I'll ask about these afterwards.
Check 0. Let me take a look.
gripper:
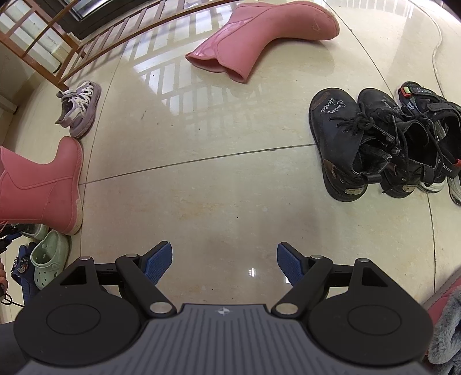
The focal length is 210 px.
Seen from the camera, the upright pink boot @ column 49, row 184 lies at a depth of 297 mm.
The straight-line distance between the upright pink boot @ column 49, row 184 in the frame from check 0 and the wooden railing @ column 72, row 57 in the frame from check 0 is 675 mm.
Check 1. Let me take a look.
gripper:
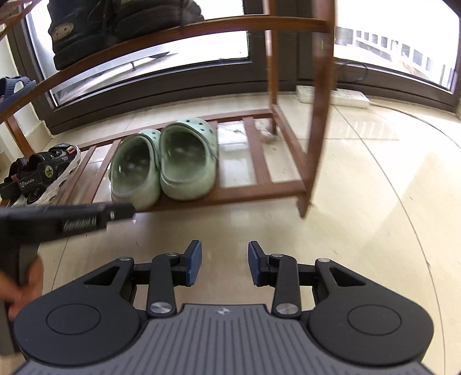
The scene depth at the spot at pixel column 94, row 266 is 269 mm.
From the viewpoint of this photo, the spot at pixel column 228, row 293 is 234 mm away.
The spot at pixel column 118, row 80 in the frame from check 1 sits 584 mm from the camera.
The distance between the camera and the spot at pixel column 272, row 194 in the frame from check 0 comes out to 274 mm.
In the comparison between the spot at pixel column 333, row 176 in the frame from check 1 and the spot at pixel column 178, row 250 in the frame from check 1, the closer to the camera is the spot at pixel column 178, row 250 in the frame from check 1.
